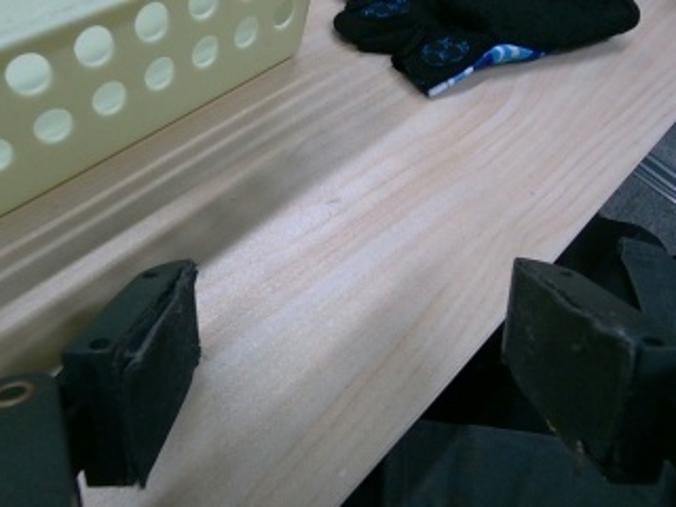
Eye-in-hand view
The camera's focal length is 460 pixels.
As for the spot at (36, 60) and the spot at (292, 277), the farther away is the spot at (292, 277).
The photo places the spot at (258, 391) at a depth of 0.108 meters.
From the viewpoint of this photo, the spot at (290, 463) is 0.102 meters away.
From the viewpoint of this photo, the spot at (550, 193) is 0.158 meters away.
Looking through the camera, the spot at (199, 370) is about 0.107 meters away.
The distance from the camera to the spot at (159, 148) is 0.134 meters.
